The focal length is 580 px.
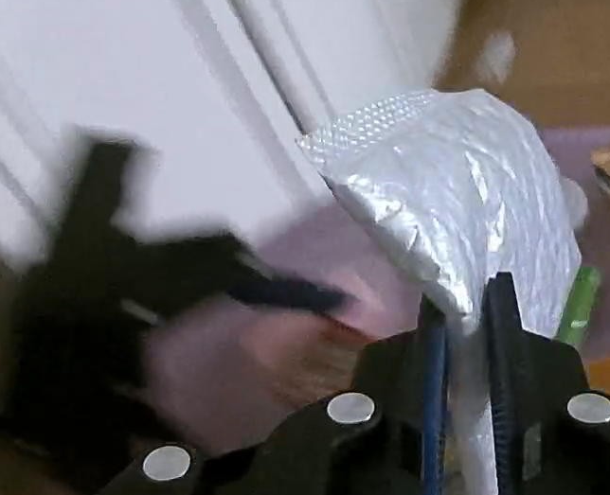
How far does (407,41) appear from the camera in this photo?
1.171m

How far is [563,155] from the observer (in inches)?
12.79

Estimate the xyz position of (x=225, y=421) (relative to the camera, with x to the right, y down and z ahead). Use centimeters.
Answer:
(-4.8, 9.9, 32.3)

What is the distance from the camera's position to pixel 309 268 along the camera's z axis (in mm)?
369

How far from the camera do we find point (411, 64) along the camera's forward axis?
1.191 m

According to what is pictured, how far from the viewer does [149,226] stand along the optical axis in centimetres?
61.1

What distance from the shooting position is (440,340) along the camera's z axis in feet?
0.353

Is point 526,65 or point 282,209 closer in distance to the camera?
point 282,209

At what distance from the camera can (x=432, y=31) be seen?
131.2 cm

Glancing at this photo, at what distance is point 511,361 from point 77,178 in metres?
0.151

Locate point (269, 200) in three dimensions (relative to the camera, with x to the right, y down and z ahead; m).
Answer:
(-0.048, -0.062, 0.786)

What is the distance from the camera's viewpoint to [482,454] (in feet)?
0.419

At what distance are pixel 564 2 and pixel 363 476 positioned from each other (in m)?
1.683

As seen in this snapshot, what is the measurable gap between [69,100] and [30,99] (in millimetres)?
48

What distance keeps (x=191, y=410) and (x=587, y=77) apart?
3.988ft

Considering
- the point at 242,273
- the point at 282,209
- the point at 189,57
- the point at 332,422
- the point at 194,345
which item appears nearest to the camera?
the point at 332,422

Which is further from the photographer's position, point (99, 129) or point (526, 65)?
point (526, 65)

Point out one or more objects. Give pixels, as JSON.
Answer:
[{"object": "silver-white foil wrapper", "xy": [455, 198]}]
